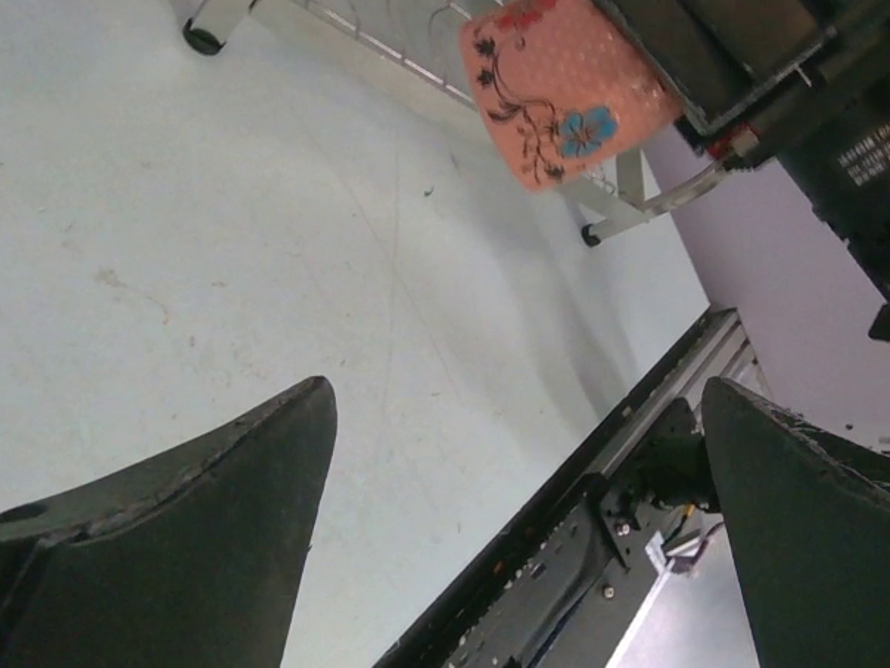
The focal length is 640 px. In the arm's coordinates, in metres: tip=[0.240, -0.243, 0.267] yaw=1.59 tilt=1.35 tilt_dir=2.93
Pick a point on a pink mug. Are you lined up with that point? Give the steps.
Pink mug: pixel (573, 101)
Where the gripper would land if it went straight down: (163, 485)
Error right in the picture ≈ 0.054 m
Error up in the picture ≈ 0.131 m
Picture right, in the arm's axes = (cos(yaw), sin(yaw)) = (cos(1.59), sin(1.59)) = (-0.019, 1.000)
Picture up, in the arm's axes = (-sin(yaw), cos(yaw)) = (-1.000, -0.019)
Move = error right · picture right + error up · picture up = 0.054 · (-0.019, 1.000) + 0.131 · (-1.000, -0.019) = (-0.132, 0.052) m
Target = tip + move = (0.240, -0.243) + (-0.132, 0.052) = (0.108, -0.191) m
Distance to move = √((-0.132)² + 0.052²) = 0.142 m
Lined up (within 0.02 m)? 0.142 ≥ 0.02, so no
